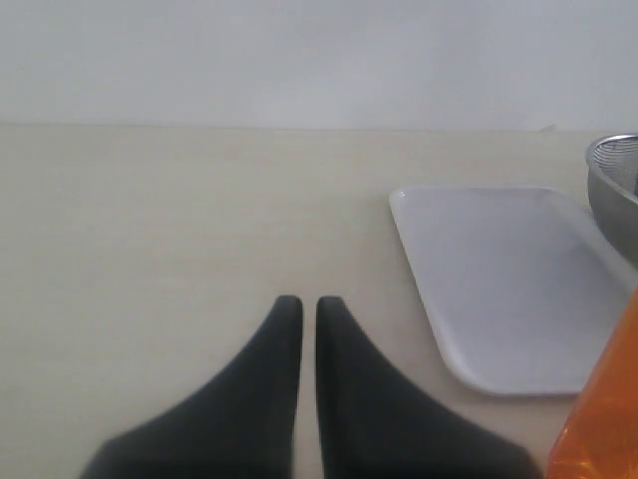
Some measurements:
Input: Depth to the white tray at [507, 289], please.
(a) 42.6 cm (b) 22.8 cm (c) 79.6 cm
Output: a
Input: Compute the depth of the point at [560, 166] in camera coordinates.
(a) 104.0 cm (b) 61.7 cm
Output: b
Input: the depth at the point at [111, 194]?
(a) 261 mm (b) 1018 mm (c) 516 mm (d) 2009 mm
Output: c
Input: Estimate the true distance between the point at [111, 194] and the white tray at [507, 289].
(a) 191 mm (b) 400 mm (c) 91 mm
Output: b
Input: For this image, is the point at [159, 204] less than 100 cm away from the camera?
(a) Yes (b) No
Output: a
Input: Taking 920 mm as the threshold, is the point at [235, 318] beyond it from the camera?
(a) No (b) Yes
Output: a
